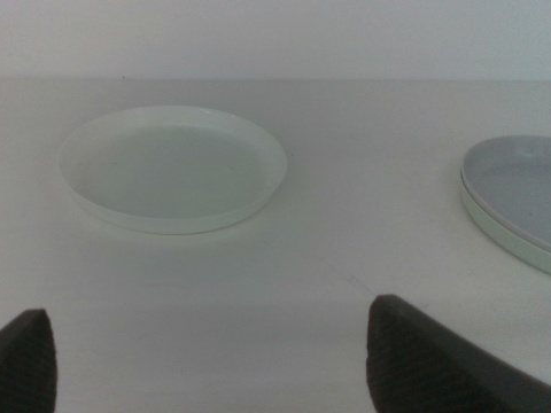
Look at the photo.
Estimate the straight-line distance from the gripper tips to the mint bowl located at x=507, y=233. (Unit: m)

Approx. 0.318 m.

